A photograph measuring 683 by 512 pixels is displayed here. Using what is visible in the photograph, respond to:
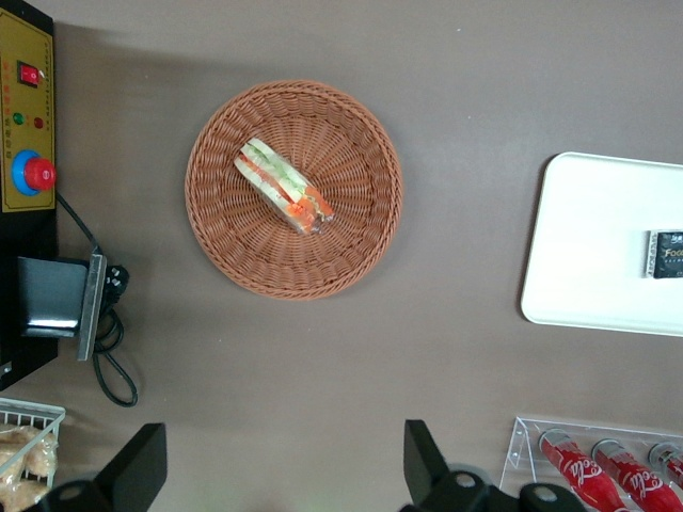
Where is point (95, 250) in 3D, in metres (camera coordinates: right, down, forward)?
(-0.368, -0.016, 0.608)

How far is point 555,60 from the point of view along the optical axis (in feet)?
1.942

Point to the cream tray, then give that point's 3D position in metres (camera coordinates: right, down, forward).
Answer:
[597, 256], at (0.394, -0.007, 0.642)

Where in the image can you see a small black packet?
[669, 255]

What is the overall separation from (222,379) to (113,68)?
0.483 metres

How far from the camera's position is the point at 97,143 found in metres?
0.592

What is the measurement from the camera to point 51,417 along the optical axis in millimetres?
650

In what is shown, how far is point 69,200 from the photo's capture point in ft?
1.984

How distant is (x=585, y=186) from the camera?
2.041 ft

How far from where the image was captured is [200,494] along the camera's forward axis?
694mm

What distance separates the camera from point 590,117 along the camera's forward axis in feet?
1.991

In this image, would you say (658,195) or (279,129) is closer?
(279,129)

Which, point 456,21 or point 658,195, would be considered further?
point 658,195

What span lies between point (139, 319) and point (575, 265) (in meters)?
0.685

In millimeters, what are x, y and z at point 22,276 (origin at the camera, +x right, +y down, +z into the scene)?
(-424, 21, 542)

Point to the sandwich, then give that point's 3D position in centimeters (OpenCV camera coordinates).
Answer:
[284, 188], at (-7.1, -8.6, 49.0)

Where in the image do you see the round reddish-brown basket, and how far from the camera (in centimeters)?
[229, 252], 59.1 centimeters

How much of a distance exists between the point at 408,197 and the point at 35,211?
0.517m

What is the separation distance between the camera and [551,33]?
58.6cm

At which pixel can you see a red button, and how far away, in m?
[41, 174], 0.528 m

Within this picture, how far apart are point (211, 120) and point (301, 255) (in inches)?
8.72
